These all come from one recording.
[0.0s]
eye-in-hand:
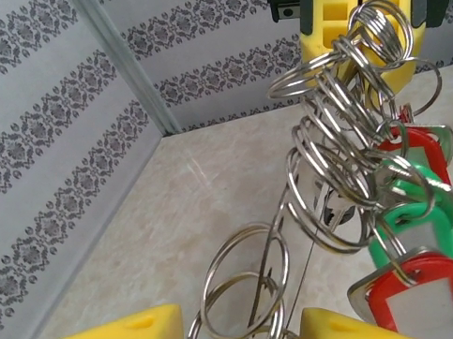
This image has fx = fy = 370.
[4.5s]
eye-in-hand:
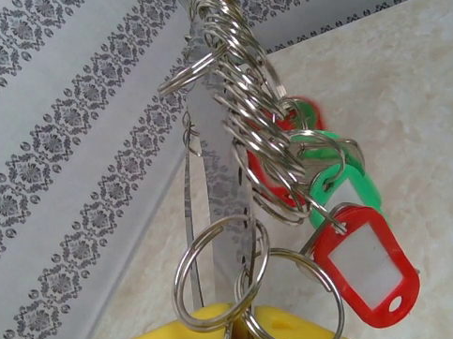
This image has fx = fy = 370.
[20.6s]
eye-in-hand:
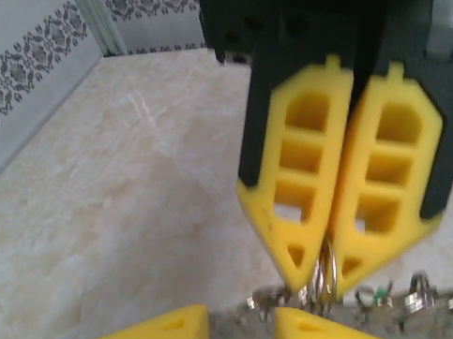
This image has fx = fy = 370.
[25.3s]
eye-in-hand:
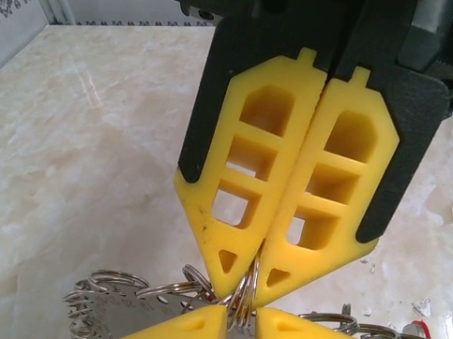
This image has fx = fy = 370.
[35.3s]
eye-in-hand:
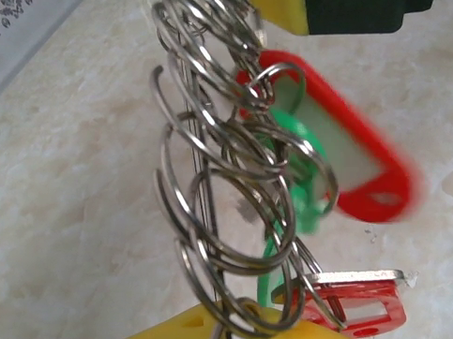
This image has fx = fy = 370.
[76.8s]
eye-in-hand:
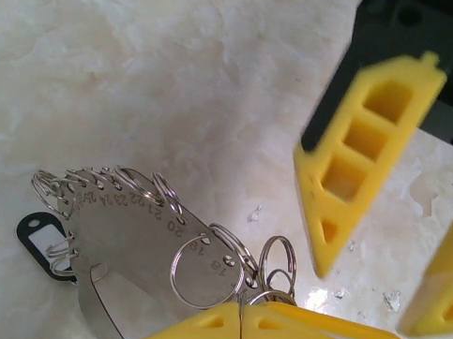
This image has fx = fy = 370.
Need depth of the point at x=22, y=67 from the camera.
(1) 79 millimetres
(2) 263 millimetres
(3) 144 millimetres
(2)
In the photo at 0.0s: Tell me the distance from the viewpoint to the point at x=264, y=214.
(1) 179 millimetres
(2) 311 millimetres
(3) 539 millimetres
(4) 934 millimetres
(3)
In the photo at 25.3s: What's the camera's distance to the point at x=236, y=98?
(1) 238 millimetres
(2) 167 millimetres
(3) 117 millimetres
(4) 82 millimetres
(4)
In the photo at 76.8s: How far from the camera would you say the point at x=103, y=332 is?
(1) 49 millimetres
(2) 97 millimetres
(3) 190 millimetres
(3)
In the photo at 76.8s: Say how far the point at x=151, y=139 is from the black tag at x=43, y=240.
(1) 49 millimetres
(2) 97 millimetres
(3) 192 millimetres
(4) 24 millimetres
(2)
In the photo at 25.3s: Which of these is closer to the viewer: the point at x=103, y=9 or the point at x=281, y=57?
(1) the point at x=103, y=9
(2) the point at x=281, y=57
(2)
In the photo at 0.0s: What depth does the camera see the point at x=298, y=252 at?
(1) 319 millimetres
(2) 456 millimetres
(2)
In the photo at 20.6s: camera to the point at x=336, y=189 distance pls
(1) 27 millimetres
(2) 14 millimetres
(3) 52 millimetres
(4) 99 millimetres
(4)
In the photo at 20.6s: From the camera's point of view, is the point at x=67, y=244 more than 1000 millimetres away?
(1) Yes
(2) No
(2)
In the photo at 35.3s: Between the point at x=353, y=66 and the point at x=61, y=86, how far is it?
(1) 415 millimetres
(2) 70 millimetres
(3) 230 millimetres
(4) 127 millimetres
(1)
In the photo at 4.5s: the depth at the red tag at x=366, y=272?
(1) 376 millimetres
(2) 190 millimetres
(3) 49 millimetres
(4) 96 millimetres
(4)
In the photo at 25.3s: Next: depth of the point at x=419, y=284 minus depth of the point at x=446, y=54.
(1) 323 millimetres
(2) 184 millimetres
(2)
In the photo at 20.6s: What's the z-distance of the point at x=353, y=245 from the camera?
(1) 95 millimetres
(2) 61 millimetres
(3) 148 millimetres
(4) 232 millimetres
(1)
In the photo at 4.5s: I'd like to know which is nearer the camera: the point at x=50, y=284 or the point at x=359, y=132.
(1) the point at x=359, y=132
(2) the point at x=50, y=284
(1)
